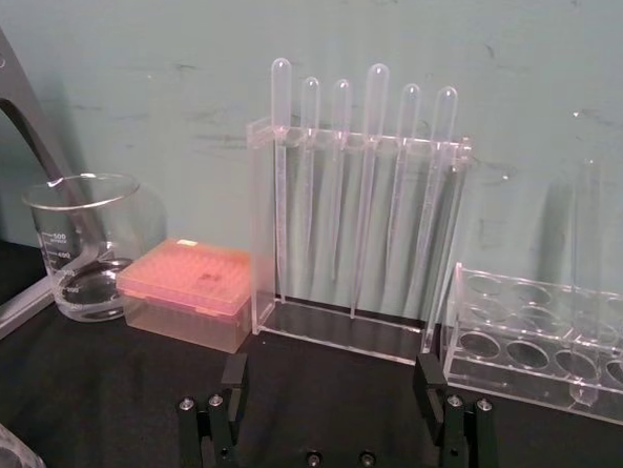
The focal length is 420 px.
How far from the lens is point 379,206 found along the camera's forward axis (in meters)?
0.365

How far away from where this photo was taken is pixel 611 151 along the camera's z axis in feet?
0.979

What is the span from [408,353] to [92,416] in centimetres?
25.0

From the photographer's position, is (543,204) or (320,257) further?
(320,257)

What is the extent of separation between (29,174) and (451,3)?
1.526 ft

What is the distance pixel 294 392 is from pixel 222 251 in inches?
6.12

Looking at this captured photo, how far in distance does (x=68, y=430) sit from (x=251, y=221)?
0.223 m

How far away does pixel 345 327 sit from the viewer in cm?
38.9

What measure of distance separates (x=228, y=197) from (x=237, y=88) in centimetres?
10.4

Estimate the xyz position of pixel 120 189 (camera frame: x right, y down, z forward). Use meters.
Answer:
(-0.186, -0.043, 0.402)

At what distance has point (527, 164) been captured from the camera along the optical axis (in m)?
0.318

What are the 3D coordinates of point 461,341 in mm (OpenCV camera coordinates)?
(123, 88, 336)

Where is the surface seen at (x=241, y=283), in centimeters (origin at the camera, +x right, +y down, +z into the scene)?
(-6.1, 4.3, 36.3)

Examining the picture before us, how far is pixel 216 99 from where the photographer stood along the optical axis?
1.209ft

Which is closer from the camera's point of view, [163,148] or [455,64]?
[455,64]

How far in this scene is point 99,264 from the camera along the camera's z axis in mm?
365

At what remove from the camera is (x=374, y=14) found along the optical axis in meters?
0.304

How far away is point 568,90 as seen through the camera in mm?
290

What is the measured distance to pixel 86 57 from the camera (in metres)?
0.388

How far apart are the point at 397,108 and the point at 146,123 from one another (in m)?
0.239

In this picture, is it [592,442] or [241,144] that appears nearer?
[592,442]
